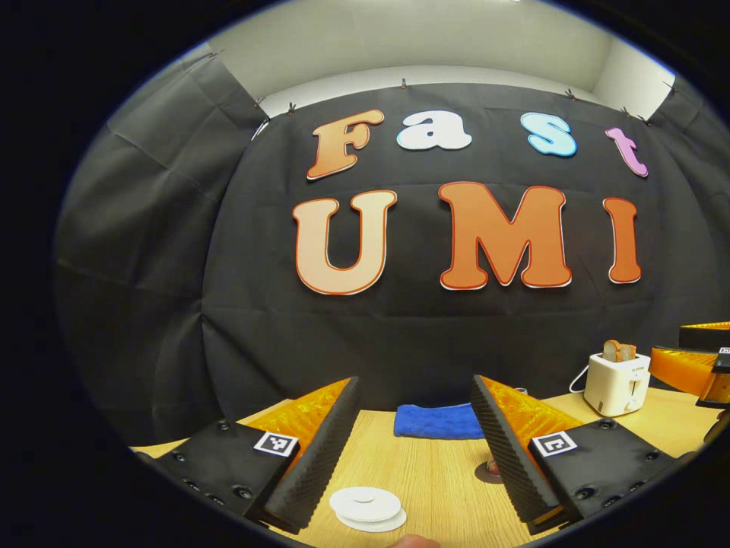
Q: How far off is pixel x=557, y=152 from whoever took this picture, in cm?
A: Roughly 49.1cm from the viewpoint.
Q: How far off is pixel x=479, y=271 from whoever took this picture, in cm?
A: Roughly 53.5cm from the viewpoint.
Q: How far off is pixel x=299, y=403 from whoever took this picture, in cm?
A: Roughly 11.0cm from the viewpoint.
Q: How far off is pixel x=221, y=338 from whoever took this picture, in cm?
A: Roughly 66.5cm from the viewpoint.
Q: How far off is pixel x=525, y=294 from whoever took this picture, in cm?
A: Roughly 49.9cm from the viewpoint.
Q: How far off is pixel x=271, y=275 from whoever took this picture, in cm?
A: Roughly 71.2cm from the viewpoint.
